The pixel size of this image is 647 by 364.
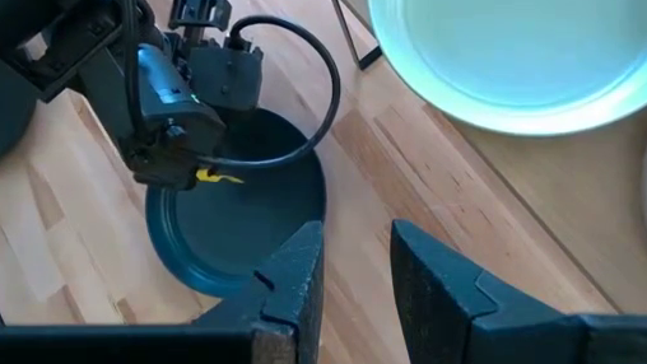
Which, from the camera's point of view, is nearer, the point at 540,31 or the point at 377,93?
the point at 540,31

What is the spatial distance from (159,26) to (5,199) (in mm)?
296

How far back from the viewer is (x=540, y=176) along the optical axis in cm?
26.1

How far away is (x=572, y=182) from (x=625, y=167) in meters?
0.03

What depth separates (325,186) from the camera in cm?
43.1

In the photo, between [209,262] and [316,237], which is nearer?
[316,237]

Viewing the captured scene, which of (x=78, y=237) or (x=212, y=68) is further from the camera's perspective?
(x=78, y=237)

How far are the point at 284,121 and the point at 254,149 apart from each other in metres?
0.05

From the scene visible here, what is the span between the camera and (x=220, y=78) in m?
0.32

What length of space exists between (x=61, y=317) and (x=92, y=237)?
0.322 ft

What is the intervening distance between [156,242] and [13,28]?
279mm

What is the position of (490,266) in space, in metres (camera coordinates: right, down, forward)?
(0.160, 0.081, 0.400)

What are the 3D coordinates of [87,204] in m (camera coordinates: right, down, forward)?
(-0.285, 0.027, 0.493)

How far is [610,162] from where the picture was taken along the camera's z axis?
25.4cm

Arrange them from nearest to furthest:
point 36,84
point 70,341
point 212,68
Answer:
point 70,341 → point 36,84 → point 212,68

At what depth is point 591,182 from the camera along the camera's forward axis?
25.5 cm

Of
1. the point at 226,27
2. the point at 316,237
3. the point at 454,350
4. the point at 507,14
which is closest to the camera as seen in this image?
the point at 454,350

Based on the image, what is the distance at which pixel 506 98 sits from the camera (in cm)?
24.6

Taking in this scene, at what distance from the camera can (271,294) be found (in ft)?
0.22

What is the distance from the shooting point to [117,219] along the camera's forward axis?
48.2 centimetres

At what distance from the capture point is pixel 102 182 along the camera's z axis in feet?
1.62

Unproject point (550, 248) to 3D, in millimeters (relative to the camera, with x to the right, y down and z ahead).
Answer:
(214, 63, 391)

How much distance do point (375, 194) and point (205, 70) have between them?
20.8 cm
